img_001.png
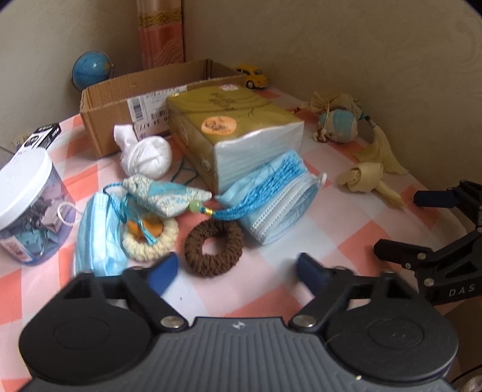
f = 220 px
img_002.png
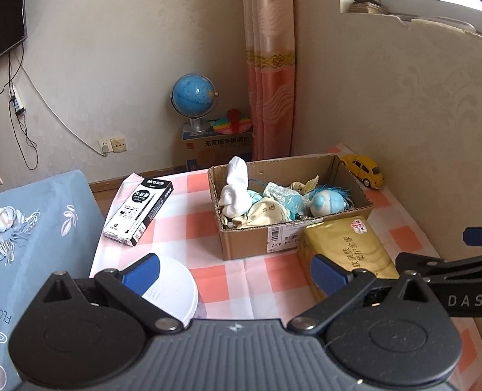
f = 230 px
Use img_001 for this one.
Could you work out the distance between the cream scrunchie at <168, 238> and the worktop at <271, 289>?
Roughly 3.3 inches.
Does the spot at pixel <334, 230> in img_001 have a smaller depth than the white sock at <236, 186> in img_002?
Yes.
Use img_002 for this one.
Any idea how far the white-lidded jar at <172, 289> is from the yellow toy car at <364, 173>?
Roughly 16.4 inches.
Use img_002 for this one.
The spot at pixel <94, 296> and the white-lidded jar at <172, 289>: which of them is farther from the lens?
The white-lidded jar at <172, 289>.
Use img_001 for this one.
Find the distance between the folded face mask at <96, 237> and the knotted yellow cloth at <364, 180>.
Roughly 9.2 inches.
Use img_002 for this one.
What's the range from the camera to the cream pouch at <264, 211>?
Roughly 12.5 inches.
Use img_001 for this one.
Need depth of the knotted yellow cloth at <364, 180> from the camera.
Roughly 7.7 inches.
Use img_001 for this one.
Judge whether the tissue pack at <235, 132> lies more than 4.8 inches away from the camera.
Yes.
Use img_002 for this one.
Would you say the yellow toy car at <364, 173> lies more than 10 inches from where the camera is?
Yes.
